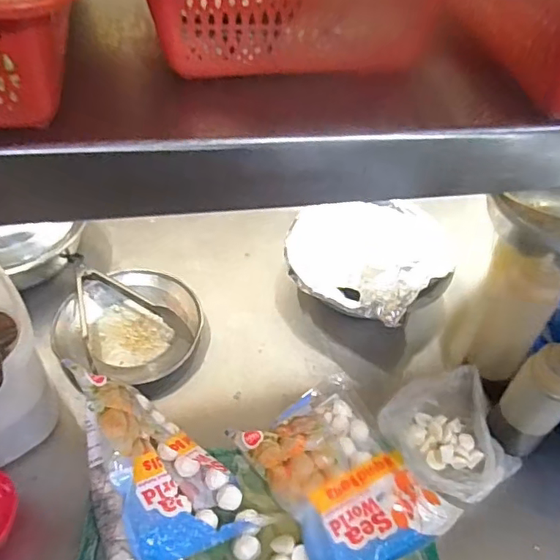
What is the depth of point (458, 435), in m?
0.645
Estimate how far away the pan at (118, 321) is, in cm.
76.3
